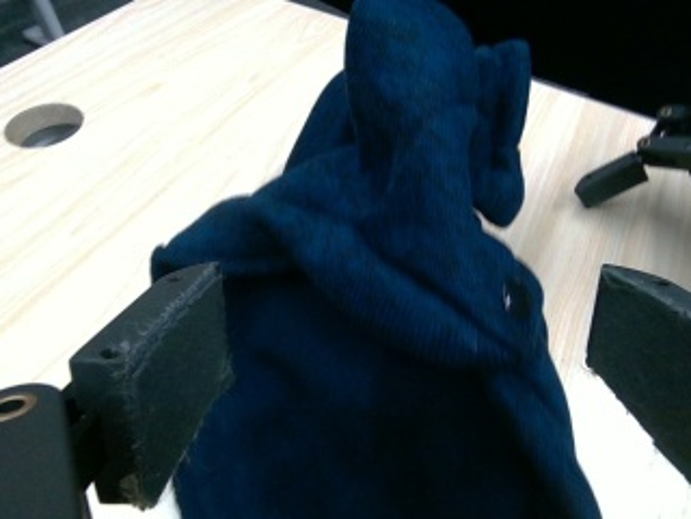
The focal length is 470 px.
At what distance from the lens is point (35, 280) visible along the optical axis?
258mm

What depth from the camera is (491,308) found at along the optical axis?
0.407 ft

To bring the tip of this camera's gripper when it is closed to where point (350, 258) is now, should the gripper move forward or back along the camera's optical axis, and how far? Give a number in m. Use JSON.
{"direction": "forward", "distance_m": 0.027}

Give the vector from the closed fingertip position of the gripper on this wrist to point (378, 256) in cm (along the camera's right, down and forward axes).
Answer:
(-0.5, -0.9, 2.6)

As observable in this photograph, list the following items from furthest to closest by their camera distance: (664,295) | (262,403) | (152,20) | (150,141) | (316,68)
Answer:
(152,20), (316,68), (150,141), (262,403), (664,295)

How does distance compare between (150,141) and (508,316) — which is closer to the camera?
(508,316)

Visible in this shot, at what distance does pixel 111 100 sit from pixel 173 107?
0.047 meters

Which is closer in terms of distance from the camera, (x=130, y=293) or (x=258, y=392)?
(x=258, y=392)

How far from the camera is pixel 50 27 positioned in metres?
1.529

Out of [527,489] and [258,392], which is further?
[258,392]

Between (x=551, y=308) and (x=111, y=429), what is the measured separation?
24.0 centimetres

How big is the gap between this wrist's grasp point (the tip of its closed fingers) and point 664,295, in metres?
0.053

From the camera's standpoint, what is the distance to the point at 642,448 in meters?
0.211

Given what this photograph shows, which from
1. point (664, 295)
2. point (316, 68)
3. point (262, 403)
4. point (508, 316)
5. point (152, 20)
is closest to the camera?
point (664, 295)

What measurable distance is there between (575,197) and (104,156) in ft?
1.038

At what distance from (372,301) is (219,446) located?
0.325ft

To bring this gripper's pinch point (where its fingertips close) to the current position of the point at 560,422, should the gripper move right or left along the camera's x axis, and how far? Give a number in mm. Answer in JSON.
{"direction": "right", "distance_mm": 44}

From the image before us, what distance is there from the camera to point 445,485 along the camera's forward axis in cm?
15.0

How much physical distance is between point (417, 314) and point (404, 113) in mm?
59

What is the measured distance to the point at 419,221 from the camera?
133mm

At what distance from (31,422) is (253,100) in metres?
0.332

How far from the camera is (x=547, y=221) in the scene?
296mm

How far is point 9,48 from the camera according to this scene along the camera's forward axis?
1614mm

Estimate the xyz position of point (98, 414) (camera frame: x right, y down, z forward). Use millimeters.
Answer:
(-35, 22, 68)

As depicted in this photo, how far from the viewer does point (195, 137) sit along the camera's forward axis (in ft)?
1.088

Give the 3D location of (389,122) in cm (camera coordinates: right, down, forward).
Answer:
(1.3, -4.1, 14.0)

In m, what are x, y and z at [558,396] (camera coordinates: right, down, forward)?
(0.060, 0.038, 0.128)
